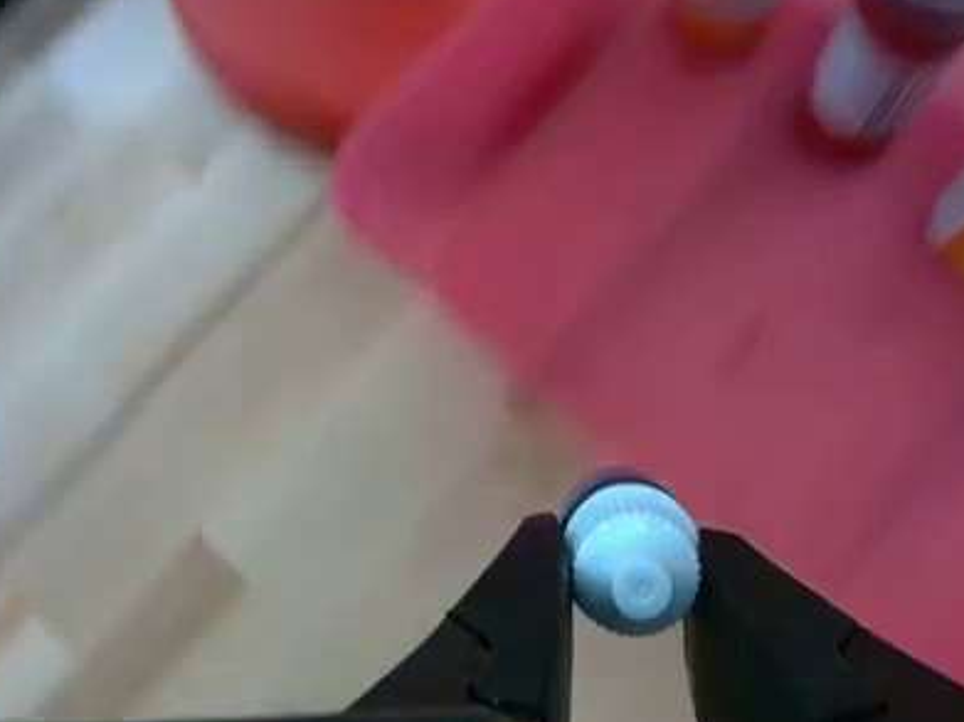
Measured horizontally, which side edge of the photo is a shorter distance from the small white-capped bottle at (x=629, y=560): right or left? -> Right.
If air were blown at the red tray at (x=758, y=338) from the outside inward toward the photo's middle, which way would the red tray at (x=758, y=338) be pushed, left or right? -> Left.
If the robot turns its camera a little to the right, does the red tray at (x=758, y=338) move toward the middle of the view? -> Yes.
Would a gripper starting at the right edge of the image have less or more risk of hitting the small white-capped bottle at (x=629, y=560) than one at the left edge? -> More.
